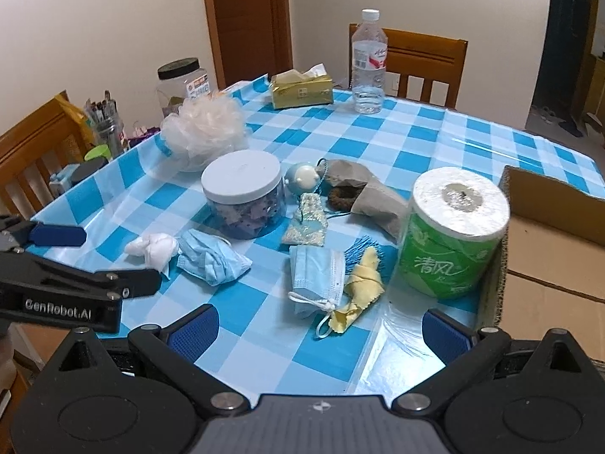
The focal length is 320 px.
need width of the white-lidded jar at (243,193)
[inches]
Around 3.5 in, I'd say.

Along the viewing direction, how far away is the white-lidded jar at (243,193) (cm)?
Around 32.9 cm.

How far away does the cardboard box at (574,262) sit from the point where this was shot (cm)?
31.0 cm.

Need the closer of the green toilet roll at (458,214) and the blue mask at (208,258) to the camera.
The green toilet roll.

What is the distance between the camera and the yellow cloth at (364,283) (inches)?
About 11.8 in.

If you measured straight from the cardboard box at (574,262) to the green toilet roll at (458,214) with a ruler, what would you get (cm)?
Approximately 21.8 cm.

